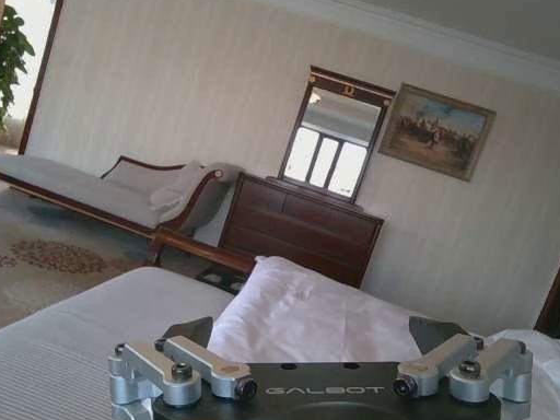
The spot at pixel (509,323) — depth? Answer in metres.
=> 3.56
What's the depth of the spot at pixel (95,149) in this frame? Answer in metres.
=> 3.90
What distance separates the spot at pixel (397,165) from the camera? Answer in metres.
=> 3.62
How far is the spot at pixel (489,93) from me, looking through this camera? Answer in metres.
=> 3.50
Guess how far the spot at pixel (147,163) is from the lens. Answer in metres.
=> 3.85
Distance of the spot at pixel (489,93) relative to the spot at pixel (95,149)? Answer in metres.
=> 3.40
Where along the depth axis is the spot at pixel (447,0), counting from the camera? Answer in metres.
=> 3.03
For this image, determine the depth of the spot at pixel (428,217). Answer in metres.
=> 3.61
